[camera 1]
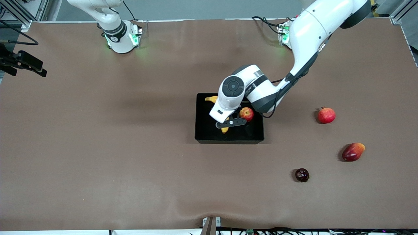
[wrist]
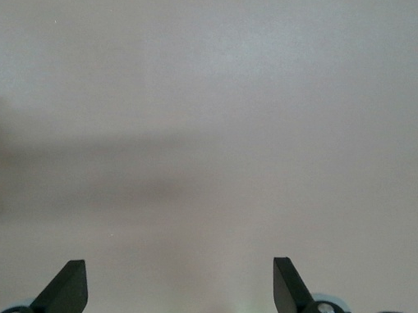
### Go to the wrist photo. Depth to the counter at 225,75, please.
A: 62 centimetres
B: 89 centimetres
A: 62 centimetres

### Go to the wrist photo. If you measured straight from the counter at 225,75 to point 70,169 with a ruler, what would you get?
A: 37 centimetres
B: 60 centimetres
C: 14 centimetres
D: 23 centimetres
A: 37 centimetres

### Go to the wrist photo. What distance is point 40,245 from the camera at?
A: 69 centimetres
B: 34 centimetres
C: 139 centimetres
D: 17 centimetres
A: 69 centimetres

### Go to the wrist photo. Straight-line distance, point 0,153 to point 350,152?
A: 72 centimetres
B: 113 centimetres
A: 72 centimetres

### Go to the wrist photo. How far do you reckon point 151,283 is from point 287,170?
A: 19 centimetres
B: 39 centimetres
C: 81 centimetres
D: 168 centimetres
B: 39 centimetres

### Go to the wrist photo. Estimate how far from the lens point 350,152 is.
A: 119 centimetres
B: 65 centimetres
B: 65 centimetres

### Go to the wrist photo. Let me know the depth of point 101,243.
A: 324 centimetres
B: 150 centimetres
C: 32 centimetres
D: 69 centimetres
D: 69 centimetres

